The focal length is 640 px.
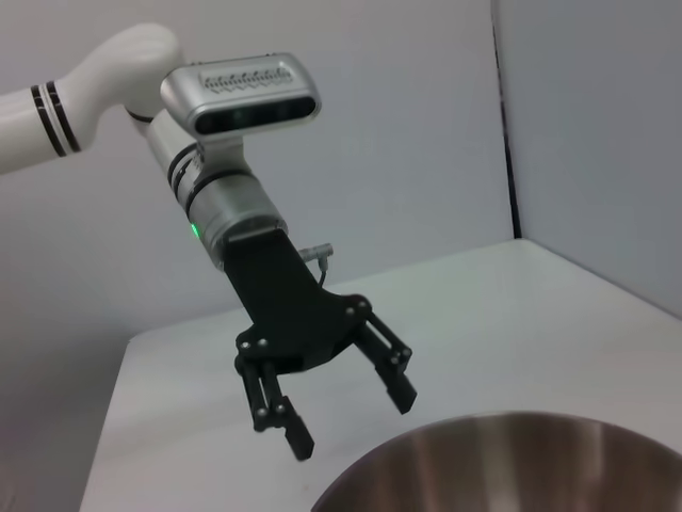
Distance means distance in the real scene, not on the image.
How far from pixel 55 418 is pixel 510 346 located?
618 millimetres

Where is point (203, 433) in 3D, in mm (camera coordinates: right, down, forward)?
(-137, 166, 611)

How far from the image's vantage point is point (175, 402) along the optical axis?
67.6cm

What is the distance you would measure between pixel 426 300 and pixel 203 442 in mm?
321

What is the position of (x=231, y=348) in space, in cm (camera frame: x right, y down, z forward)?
(-13.9, 10.8, 77.1)

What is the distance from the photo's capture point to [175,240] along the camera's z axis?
0.84 metres

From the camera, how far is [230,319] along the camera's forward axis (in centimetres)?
85.3

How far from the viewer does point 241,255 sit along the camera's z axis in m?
0.41

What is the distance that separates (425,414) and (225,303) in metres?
0.40

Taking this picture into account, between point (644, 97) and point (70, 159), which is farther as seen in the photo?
point (70, 159)

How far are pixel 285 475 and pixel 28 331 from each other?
1.570 ft

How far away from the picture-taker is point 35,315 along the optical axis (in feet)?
2.73

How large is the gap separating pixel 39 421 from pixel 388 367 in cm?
66.7

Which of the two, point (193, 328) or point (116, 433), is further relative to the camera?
point (193, 328)

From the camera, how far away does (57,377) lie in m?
0.86

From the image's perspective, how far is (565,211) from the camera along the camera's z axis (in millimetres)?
774

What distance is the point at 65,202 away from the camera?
795 millimetres

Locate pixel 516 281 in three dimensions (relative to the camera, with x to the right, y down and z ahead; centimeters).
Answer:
(20.5, 2.9, 78.8)

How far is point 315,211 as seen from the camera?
86.0 cm

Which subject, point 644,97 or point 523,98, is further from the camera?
point 523,98

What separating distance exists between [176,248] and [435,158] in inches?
14.27
